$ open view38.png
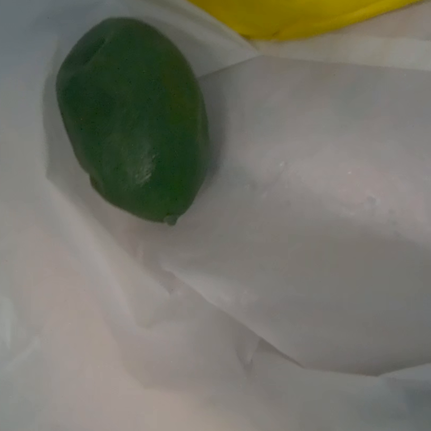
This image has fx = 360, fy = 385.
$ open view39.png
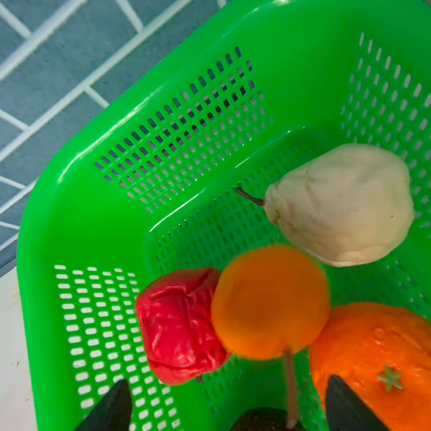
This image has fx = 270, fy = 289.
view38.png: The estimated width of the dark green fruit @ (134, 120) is 61 mm.
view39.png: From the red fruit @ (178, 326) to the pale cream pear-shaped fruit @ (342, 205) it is 112 mm.
